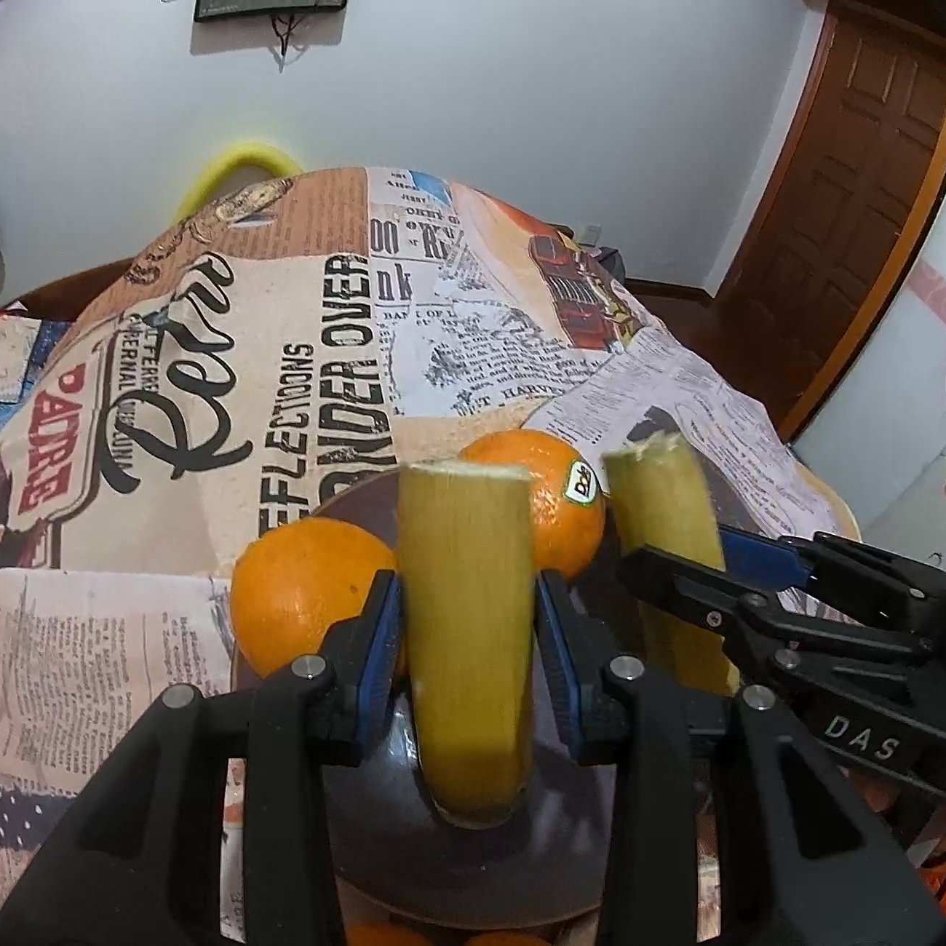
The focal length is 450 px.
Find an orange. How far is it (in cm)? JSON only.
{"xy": [569, 510], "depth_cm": 15.1}
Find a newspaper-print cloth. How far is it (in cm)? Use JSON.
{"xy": [326, 330], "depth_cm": 32.7}
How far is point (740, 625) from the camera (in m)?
0.096
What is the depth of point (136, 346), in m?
0.242
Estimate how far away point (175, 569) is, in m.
0.150
